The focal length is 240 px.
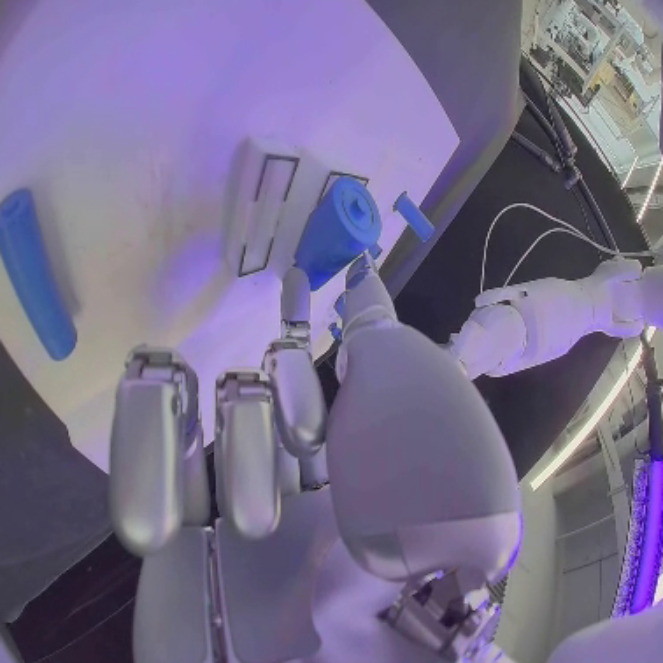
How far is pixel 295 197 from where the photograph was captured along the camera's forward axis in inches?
4.34

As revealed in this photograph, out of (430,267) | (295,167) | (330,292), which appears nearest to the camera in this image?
(295,167)

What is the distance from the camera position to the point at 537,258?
0.519 m

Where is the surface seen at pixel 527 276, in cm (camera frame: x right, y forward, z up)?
(57.9, 55.3, 14.0)

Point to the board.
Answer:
[153, 86]

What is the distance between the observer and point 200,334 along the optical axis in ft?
0.474

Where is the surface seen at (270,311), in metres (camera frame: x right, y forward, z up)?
(-0.052, 0.200, 0.014)

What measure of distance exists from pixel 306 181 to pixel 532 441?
1.259 meters

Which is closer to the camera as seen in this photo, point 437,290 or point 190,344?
point 190,344

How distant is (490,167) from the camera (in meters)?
0.525

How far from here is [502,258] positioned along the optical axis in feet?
1.924

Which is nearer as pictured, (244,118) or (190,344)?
(244,118)

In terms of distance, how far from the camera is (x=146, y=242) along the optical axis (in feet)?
0.256

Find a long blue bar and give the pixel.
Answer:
(30, 270)

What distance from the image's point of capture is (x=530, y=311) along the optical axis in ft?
0.901

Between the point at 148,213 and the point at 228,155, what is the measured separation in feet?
0.122

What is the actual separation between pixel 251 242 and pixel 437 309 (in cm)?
77.0

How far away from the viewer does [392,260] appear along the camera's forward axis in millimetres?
409
